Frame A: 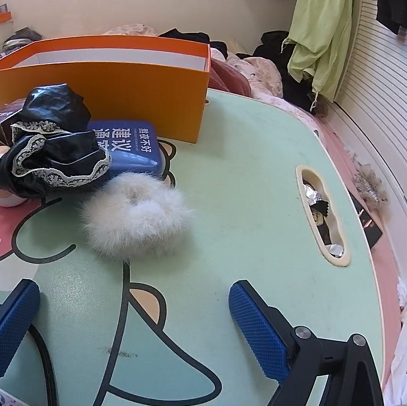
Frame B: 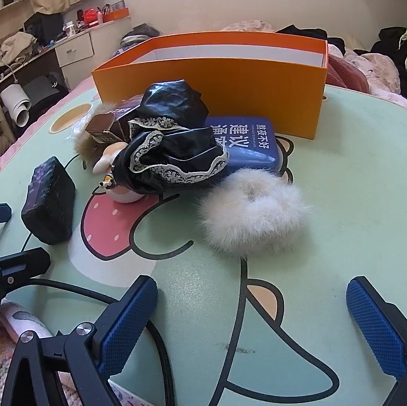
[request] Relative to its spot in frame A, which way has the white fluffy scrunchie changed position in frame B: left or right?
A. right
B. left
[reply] A.
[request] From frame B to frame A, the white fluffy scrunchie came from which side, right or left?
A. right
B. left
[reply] A.
